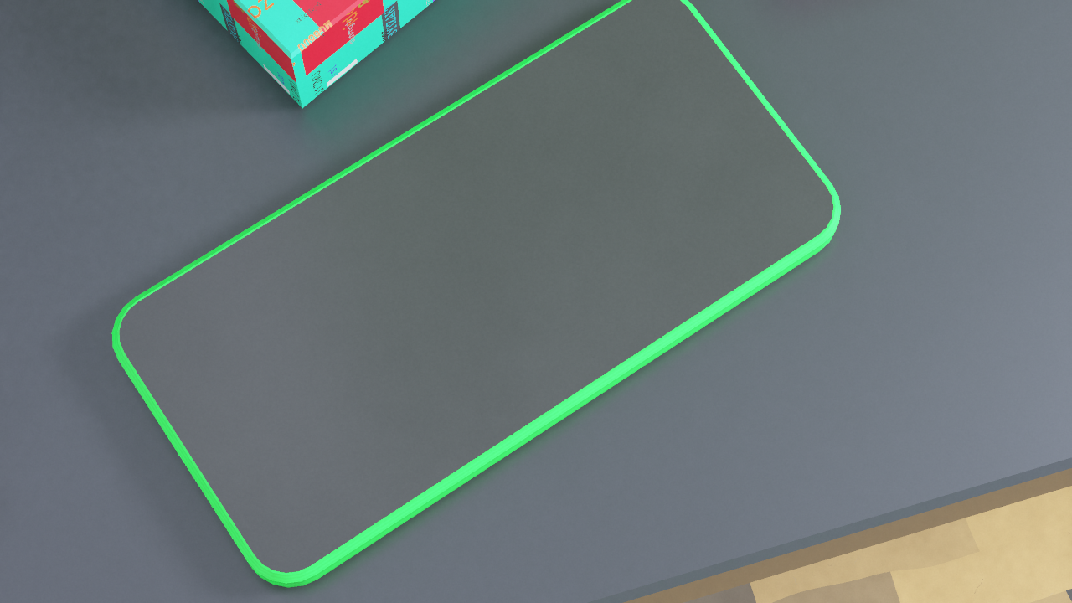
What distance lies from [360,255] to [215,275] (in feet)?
0.110

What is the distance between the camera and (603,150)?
0.482 m

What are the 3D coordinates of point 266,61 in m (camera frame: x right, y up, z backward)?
(-0.064, 0.057, -0.488)

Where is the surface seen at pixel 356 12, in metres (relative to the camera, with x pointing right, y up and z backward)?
(-0.042, 0.067, -0.473)

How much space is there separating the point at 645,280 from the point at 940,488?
0.082 meters

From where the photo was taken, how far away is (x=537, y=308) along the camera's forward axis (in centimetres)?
46.9

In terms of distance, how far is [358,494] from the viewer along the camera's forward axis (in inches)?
17.88

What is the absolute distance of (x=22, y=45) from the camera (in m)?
0.497

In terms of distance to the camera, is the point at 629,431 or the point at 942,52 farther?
the point at 942,52

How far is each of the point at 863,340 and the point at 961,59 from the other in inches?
3.04

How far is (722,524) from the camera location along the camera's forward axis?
1.514 feet

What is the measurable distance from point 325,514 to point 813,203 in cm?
13.4

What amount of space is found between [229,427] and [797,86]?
0.523 feet

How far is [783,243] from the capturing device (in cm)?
47.5

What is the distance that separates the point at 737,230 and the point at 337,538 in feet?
0.382

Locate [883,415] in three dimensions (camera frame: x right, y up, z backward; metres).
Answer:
(0.080, -0.026, -0.470)

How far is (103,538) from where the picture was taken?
1.504 feet

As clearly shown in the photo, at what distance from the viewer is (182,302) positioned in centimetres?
46.8

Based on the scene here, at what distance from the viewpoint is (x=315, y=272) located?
0.471m
